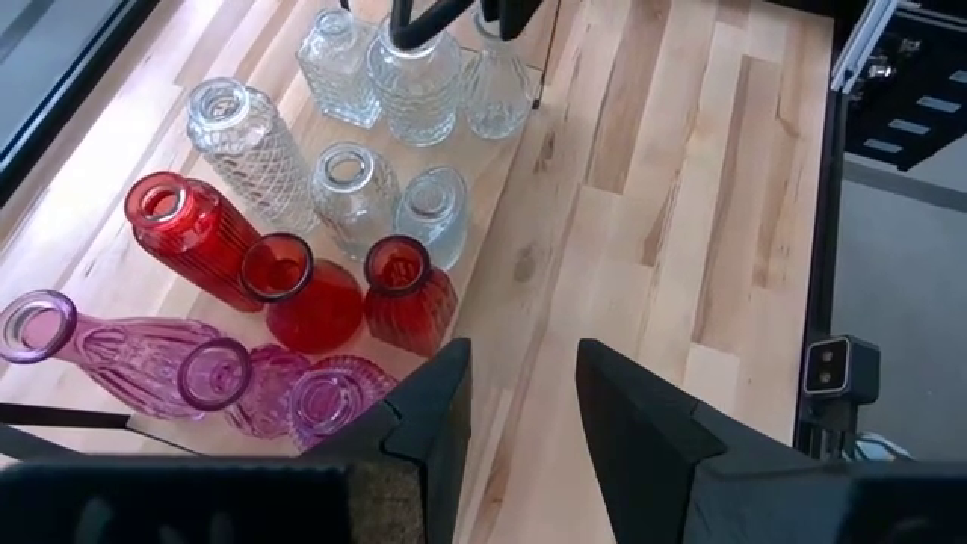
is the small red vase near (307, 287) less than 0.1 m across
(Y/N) Y
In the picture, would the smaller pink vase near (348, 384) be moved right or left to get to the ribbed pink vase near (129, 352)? left
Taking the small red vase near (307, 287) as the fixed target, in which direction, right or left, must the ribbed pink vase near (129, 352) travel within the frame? right
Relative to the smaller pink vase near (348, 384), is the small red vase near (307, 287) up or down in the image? up
